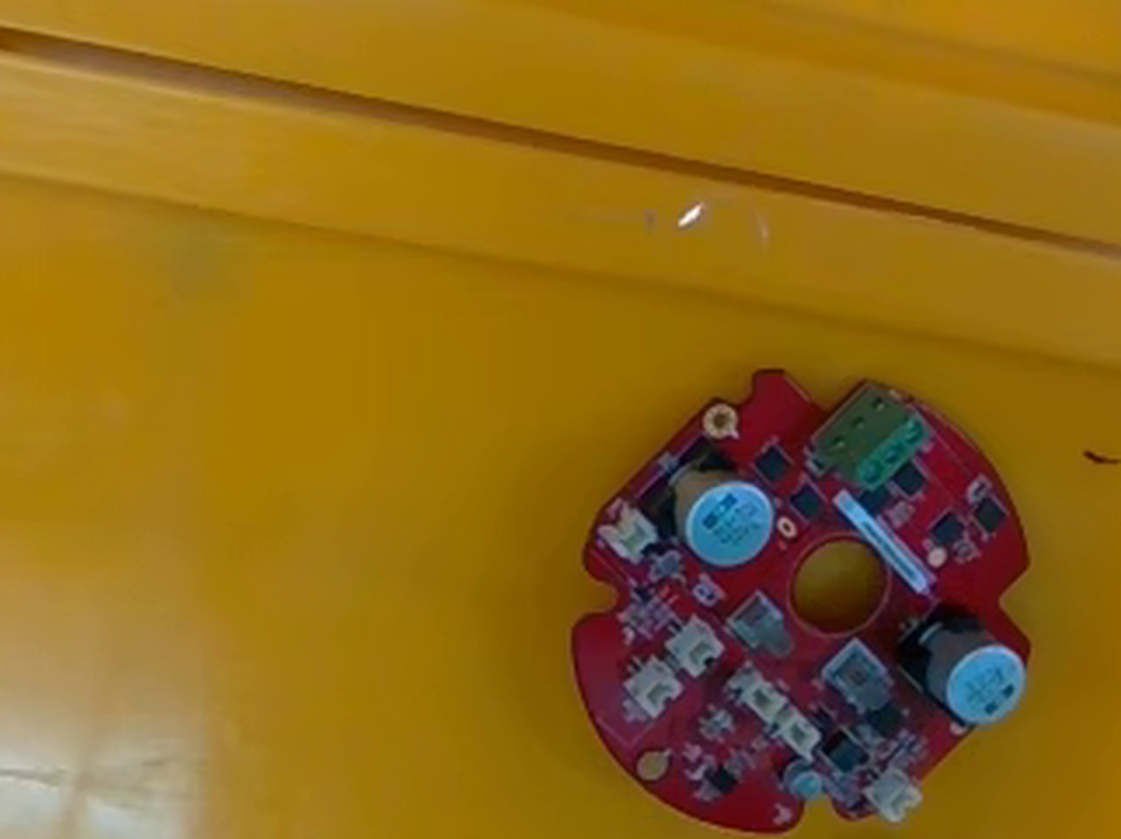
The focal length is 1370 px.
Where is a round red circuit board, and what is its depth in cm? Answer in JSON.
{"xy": [704, 666], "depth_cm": 26.0}
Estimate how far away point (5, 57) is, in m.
0.168
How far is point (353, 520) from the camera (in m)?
0.262
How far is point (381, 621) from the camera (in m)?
0.270
